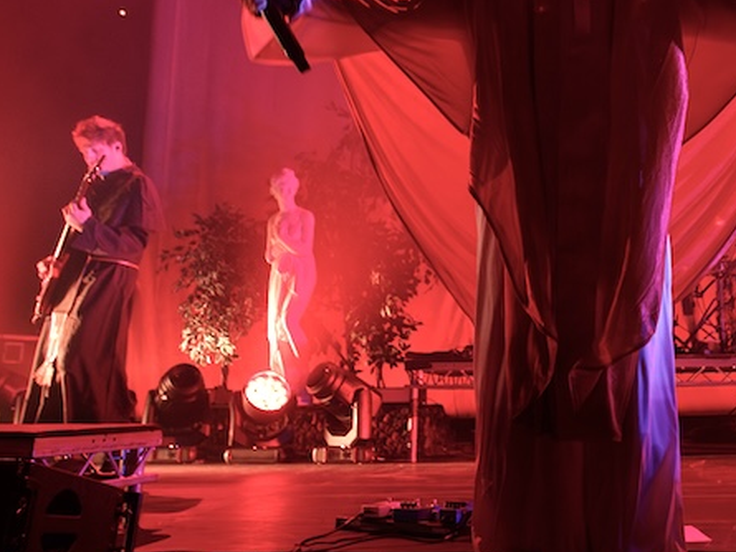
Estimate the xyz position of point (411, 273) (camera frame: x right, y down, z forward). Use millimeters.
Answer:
(445, -32, 9144)

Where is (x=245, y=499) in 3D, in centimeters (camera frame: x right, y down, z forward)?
(-57, 113, 516)

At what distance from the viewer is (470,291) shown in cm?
268

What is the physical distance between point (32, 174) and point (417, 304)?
13.5ft

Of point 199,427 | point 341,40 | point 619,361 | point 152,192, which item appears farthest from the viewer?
point 199,427

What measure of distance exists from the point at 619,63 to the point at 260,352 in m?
7.87

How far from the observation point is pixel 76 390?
5584mm

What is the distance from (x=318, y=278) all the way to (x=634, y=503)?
25.2 feet

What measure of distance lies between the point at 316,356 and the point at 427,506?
218 inches

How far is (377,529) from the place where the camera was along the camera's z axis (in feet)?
11.5

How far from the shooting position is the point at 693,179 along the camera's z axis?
2598 millimetres

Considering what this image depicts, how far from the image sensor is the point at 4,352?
10.5 m

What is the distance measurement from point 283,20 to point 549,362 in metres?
1.01

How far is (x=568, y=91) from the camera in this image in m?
2.17

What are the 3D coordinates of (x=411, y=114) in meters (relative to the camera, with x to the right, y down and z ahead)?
(0.13, -0.48, 2.76)

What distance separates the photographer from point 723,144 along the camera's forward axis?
257 centimetres

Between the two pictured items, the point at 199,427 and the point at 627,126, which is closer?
the point at 627,126

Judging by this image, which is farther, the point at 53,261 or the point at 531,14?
the point at 53,261

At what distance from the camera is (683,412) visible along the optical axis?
890cm

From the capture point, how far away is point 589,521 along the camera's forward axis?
206 cm

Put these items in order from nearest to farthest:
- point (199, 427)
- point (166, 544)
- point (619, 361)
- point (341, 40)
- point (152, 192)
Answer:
1. point (619, 361)
2. point (341, 40)
3. point (166, 544)
4. point (152, 192)
5. point (199, 427)

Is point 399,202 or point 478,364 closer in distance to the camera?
point 478,364

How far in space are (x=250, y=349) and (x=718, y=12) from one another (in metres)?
7.93
